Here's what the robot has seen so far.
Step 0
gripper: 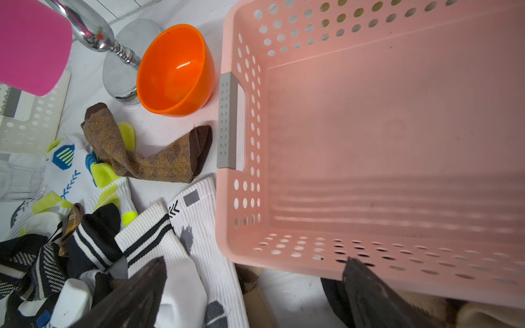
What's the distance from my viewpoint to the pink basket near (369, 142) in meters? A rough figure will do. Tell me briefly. Roughly 0.18 m.
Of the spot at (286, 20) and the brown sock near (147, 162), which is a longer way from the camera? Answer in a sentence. That's the brown sock near (147, 162).
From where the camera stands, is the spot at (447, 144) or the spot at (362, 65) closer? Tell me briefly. Should be the spot at (447, 144).
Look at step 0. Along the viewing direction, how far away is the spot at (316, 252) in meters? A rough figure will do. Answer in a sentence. It's 0.13 m away.
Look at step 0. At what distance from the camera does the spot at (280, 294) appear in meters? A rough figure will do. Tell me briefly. Close to 0.19 m.
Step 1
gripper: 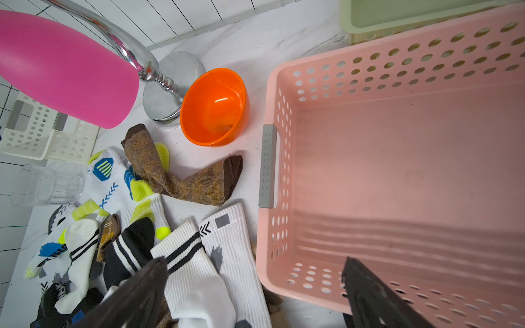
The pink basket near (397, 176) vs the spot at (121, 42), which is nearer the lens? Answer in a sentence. The pink basket near (397, 176) is closer to the camera.
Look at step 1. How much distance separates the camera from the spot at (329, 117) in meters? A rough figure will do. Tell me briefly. About 0.25 m from the camera.
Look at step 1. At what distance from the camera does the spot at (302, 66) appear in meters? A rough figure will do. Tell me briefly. Maybe 0.20 m.
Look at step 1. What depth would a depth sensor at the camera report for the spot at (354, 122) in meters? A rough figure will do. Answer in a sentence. I'd say 0.23 m.
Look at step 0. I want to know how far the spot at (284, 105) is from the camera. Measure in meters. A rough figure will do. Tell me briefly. Maybe 0.22 m.
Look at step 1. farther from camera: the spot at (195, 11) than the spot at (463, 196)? Yep
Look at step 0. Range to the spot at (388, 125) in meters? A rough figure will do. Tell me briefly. About 0.18 m from the camera.
